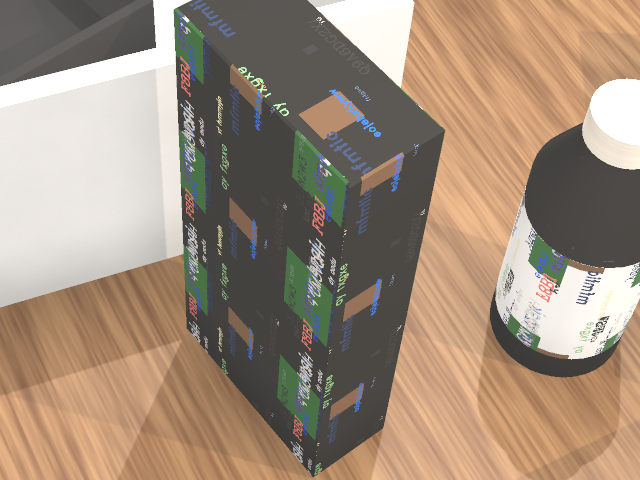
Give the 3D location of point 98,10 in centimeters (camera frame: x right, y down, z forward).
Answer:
(-10.6, -11.0, 65.0)

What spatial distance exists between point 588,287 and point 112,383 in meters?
0.192

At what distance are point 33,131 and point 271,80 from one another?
126 mm

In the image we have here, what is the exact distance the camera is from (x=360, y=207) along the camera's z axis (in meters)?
0.387

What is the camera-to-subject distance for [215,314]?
52.1cm

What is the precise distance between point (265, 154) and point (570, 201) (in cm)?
12.8

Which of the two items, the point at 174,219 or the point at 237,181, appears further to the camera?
the point at 174,219

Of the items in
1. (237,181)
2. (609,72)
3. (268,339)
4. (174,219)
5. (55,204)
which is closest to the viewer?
(237,181)

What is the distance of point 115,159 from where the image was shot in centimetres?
51.4

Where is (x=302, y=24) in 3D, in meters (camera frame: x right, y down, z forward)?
(-0.005, -0.065, 0.408)

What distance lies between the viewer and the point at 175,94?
498 mm

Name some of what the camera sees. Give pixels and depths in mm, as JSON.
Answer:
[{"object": "bottle", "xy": [576, 243], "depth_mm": 485}]

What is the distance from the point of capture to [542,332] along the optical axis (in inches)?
21.07

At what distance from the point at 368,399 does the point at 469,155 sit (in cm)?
16.3

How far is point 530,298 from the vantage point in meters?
0.526

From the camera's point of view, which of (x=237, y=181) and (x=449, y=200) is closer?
(x=237, y=181)

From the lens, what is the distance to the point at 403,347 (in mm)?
562

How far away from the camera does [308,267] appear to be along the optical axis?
1.395 ft
